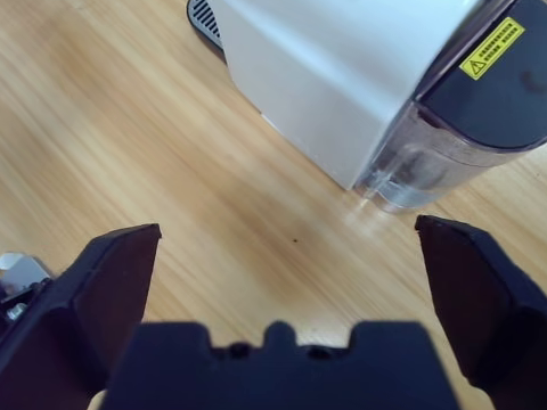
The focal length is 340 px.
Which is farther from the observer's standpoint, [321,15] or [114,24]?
[114,24]

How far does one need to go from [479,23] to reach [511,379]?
0.192 metres

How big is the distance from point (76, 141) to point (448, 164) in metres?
0.363

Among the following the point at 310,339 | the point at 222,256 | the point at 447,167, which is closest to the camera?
the point at 447,167

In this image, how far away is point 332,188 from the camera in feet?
1.158

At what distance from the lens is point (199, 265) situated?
0.337 meters

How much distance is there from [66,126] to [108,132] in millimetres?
48

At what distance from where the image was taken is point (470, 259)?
0.087 meters

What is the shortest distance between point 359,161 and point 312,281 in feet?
0.413

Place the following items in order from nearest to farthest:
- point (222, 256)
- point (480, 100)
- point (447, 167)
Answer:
point (480, 100) < point (447, 167) < point (222, 256)

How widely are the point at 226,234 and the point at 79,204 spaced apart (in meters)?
0.159

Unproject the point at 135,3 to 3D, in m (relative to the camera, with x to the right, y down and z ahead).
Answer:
(-0.160, -0.232, 0.419)

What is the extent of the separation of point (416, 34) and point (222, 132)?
0.238 m

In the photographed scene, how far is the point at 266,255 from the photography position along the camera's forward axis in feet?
1.107

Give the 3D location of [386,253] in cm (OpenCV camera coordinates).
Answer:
(11.3, 4.8, 33.3)

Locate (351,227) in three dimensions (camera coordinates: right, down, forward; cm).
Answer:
(7.9, 2.3, 34.1)

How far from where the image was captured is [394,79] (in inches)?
7.52

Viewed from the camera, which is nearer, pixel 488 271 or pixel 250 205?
pixel 488 271

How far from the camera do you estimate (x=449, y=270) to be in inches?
3.83

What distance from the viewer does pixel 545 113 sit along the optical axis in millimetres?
184

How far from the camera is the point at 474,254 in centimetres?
8.6

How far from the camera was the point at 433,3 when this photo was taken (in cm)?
15.9

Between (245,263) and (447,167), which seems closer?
(447,167)
